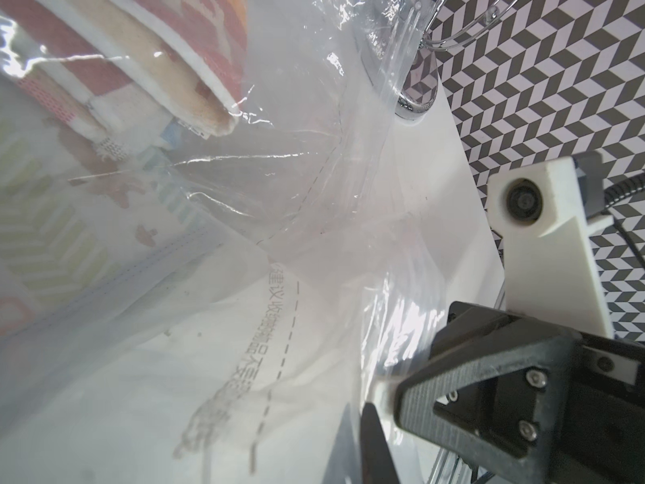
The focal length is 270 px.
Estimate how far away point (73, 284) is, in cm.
12.9
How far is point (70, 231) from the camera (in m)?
0.131
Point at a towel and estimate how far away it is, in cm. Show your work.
Pixel: (124, 39)
Opposite edges: (127, 74), (158, 36)
Apparent span = sqrt((158 - 127)^2 + (74 - 36)^2) = 49 px
Actual span ≈ 2.3 cm
Distance = focal length * actual span / apparent span = 270 * 2.3 / 49 = 12.7 cm
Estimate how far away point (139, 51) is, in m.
0.131
